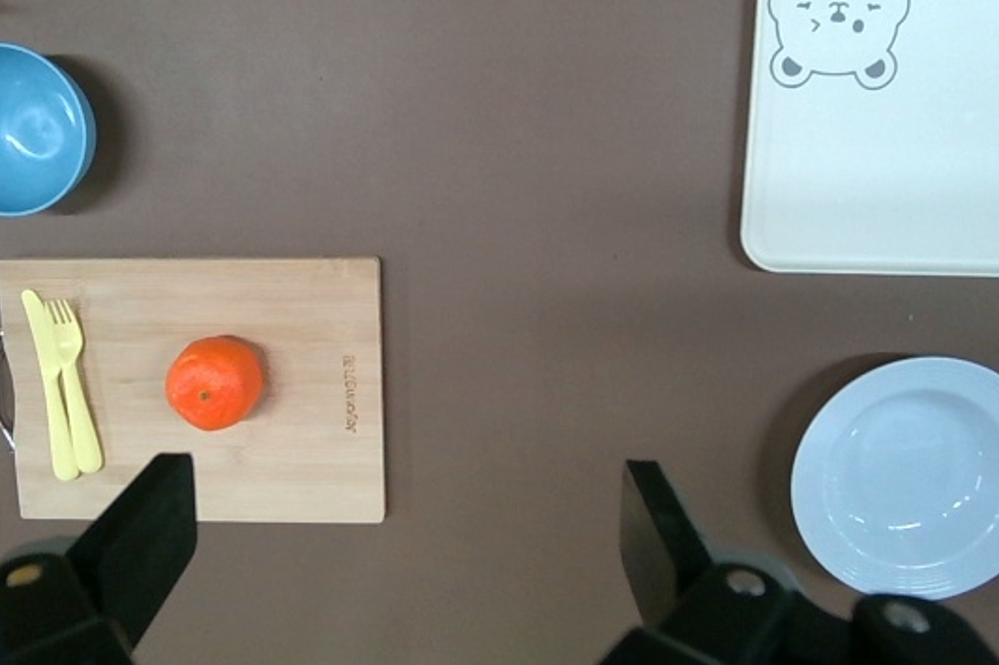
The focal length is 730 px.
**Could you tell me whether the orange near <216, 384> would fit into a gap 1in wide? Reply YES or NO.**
NO

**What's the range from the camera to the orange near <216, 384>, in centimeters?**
The orange near <216, 384> sits about 57.6cm away.

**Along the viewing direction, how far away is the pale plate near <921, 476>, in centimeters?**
It's 63.8cm away.

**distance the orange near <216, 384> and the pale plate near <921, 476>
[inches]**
Around 24.1in.

